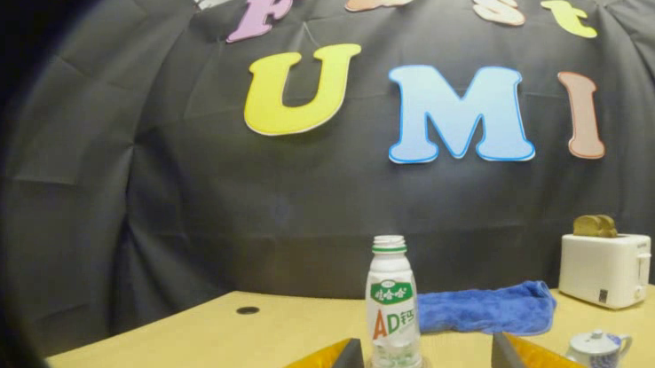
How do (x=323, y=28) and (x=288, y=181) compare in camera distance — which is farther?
(x=323, y=28)

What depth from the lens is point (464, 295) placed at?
19.37 inches

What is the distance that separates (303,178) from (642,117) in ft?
3.60

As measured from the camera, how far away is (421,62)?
716 millimetres

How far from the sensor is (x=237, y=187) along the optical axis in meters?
0.75

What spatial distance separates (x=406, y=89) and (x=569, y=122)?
0.49m

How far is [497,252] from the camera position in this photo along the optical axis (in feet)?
1.86

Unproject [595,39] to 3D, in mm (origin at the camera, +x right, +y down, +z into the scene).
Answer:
(940, -734, 598)

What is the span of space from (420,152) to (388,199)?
5.97 inches

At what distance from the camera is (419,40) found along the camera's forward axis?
73.7cm

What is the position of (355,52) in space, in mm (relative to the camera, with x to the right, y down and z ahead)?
(51, -444, 767)

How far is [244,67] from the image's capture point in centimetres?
84.2

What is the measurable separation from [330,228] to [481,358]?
1.548 ft

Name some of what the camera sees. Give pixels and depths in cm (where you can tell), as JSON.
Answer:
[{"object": "water bottle", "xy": [393, 308]}, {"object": "teapot", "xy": [596, 350], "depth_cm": 12.3}]

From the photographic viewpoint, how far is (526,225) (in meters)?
0.56

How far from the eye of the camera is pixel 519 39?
0.67 metres

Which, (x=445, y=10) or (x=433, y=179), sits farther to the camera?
(x=445, y=10)
